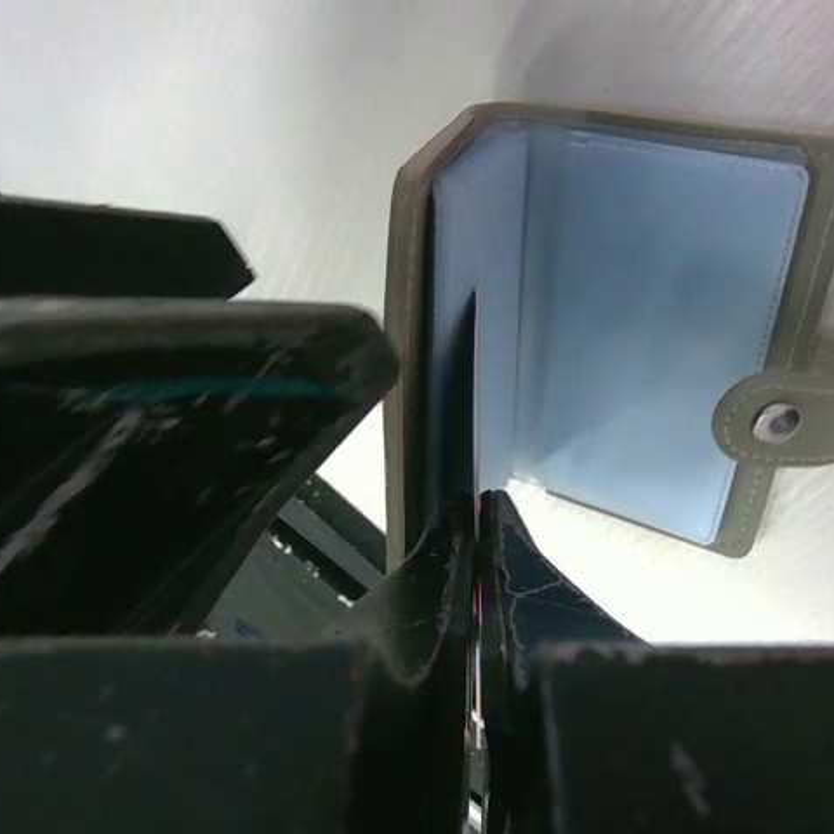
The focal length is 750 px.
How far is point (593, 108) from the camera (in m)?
0.165
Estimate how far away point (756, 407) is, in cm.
15.6
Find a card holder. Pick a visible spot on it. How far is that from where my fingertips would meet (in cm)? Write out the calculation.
Where the fingertips would meet: at (476, 504), depth ≈ 15.0 cm
Card holder: at (628, 238), depth ≈ 17.5 cm
Ahead = object depth − fingertip depth = 17.5 − 15.0 = 2.5 cm
Right of the fingertips ≈ 3.5 cm
Down from the fingertips ≈ -5.9 cm
Total distance = √(ahead² + right² + down²) = √(2.5² + 3.5² + (-5.9)²) = 7.3 cm
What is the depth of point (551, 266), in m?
0.185
